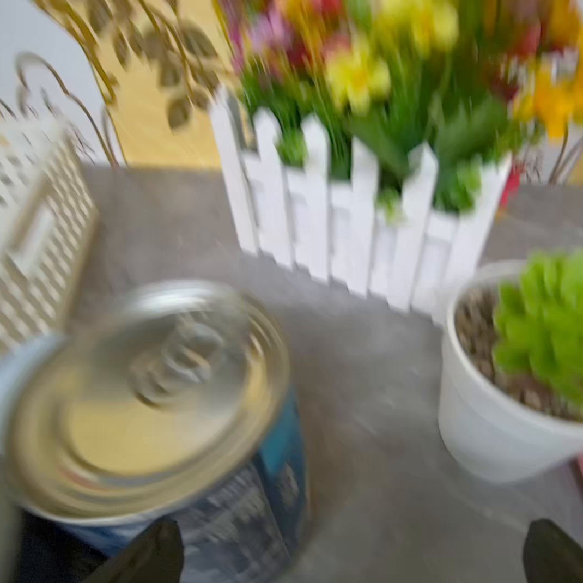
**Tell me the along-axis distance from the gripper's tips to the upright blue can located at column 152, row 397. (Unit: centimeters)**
2.4 centimeters ahead.

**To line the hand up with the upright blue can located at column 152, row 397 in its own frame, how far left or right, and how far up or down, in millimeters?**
You'd move 56 millimeters left and 24 millimeters up.

